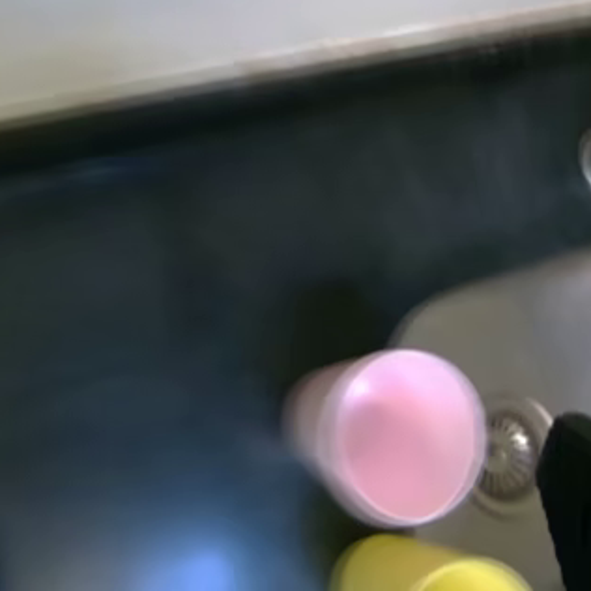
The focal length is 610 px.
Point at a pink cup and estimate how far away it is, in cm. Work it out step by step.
Position in the image: (386, 412)
Edges: (367, 357), (416, 524)
Size in pixels = sqrt((416 - 367)**2 + (524 - 357)**2) = 174 px
Real size ~ 7.9 cm
Distance = focal length * real size / size in pixels = 610 * 7.9 / 174 = 27.7 cm
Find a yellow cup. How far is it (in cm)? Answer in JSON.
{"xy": [389, 563], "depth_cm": 30.4}
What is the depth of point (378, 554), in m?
0.32
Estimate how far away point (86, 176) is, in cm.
34.4
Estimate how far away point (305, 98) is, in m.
0.36
